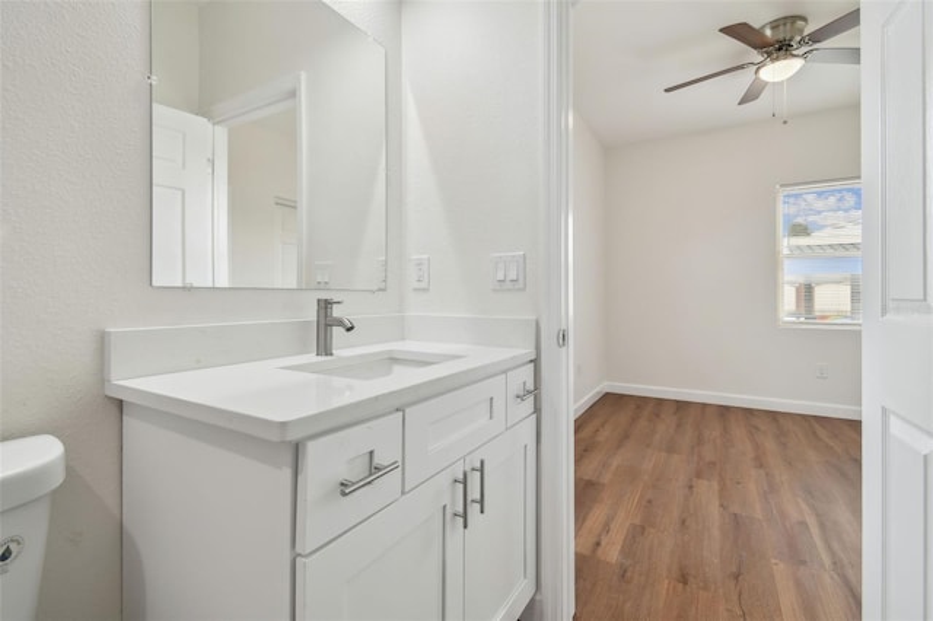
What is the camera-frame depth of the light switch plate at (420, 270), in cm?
161.0
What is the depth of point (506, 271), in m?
1.41
